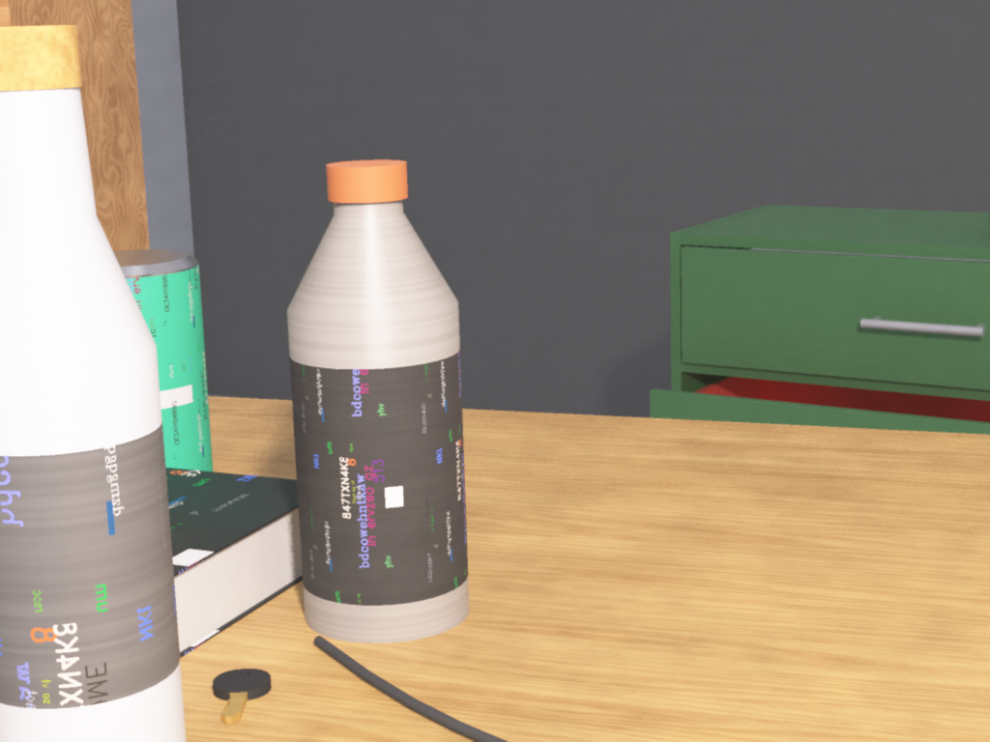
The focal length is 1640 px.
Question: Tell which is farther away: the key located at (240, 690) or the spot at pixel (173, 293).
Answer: the spot at pixel (173, 293)

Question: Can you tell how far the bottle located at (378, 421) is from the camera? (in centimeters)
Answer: approx. 60.1 centimeters

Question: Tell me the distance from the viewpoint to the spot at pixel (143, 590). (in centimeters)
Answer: approx. 47.6 centimeters

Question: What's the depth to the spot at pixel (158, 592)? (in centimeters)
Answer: approx. 48.2 centimeters

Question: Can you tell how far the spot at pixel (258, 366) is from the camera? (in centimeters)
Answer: approx. 497.5 centimeters

